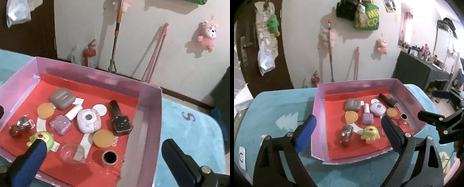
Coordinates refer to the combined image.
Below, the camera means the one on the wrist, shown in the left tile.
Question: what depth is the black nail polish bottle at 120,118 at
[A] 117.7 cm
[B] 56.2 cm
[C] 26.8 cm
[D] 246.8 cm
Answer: [C]

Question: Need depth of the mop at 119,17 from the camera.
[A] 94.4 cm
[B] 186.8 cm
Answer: [A]

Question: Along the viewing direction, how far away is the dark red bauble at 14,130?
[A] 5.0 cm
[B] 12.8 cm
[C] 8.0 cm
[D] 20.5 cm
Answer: [D]

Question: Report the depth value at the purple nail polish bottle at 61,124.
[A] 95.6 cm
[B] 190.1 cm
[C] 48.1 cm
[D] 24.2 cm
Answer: [D]

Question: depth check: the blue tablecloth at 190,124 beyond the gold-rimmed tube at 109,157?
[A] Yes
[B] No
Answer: [A]

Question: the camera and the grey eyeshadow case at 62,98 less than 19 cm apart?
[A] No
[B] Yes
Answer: [A]

